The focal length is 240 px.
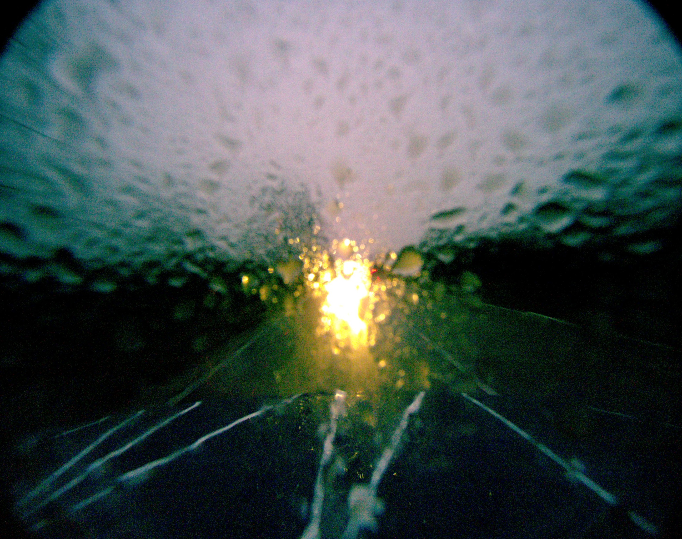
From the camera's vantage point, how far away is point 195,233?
9.52m

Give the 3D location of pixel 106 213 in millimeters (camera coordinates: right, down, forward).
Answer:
(-7146, -1766, 7273)

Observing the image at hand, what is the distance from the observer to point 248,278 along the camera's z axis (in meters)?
14.2

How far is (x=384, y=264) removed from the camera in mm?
60187

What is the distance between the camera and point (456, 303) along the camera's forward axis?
10582 mm

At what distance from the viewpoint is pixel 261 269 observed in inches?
661

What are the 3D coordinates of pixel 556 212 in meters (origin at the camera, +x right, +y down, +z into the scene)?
(11.77, -3.28, 13.13)

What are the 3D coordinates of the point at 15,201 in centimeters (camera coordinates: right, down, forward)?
(-697, -150, 511)

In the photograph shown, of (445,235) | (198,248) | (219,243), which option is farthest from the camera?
(445,235)

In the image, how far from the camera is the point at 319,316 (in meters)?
8.56

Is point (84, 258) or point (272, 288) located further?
point (272, 288)

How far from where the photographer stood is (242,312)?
11514mm

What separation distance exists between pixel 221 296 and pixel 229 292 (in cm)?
58

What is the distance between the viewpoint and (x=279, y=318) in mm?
9066

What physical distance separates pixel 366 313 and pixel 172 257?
8.47 m

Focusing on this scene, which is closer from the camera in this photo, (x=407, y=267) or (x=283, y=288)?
(x=283, y=288)

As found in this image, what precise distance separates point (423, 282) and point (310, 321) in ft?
67.4

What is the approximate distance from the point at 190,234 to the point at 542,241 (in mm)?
16880

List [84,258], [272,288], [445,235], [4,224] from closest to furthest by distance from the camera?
[4,224] → [84,258] → [272,288] → [445,235]

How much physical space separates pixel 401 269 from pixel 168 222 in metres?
37.5

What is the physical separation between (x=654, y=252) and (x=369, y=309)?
9.95 metres

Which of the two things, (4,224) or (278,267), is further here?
(278,267)

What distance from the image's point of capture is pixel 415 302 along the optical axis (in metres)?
11.5
